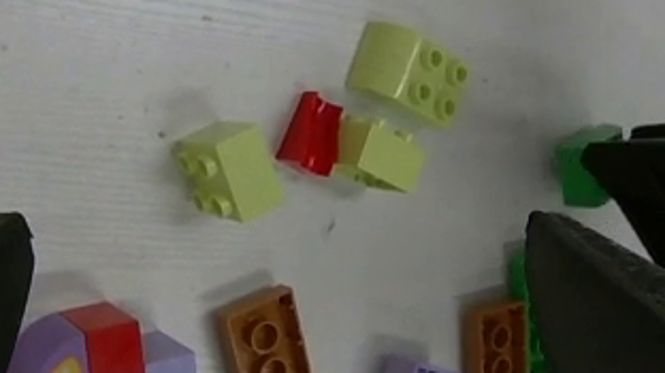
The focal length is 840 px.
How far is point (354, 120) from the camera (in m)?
0.343
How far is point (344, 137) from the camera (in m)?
0.345
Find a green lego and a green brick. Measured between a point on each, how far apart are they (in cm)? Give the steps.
Green lego: at (406, 69), depth ≈ 35.7 cm
Green brick: at (380, 154), depth ≈ 33.7 cm
Offset across the image ≈ 3.8 cm
Depth offset = 35.7 - 33.7 = 2.0 cm
Distance = √(offset across the image² + depth offset²) = √(3.8² + 2.0²) = 4.3 cm
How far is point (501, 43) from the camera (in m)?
0.413
